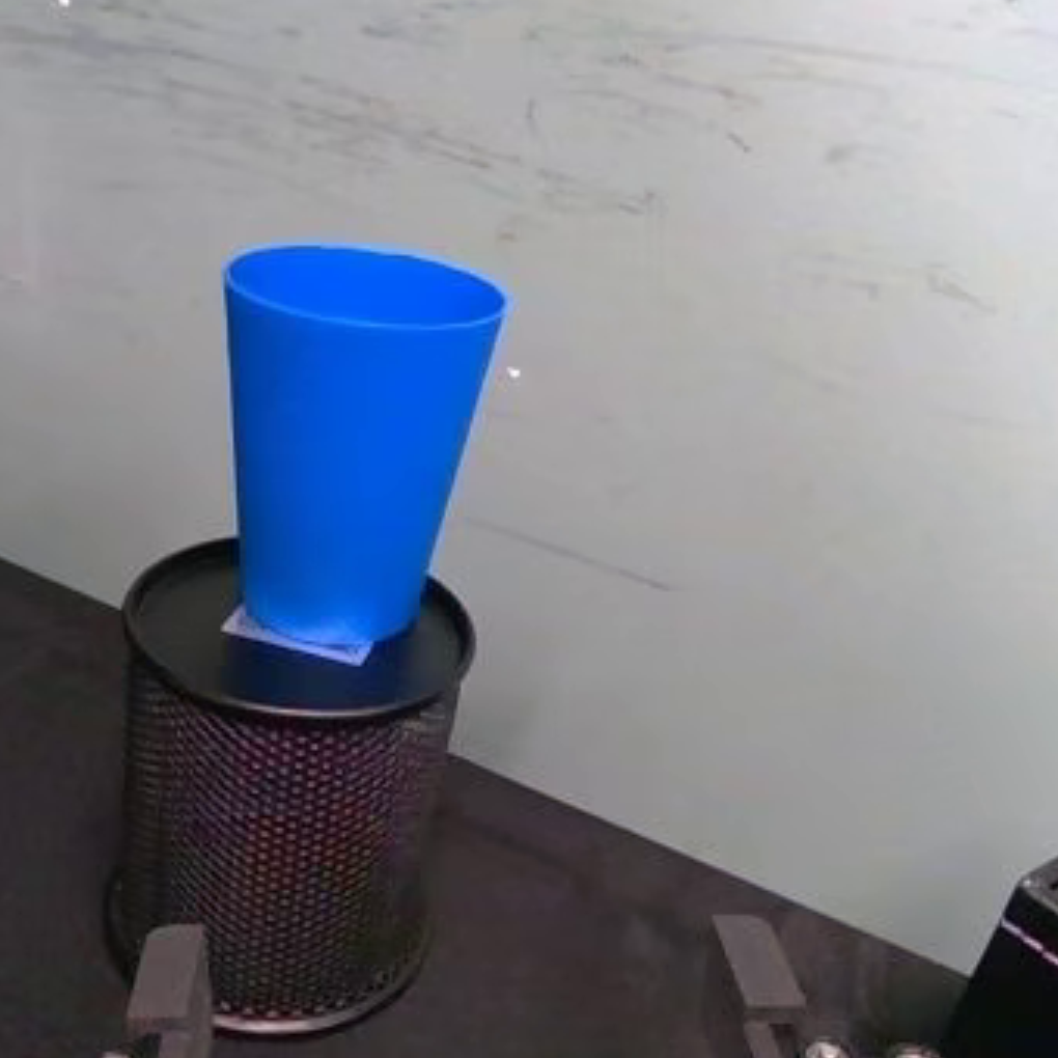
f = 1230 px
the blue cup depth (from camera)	25 centimeters.
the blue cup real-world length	10 centimeters.
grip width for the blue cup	5 centimeters.
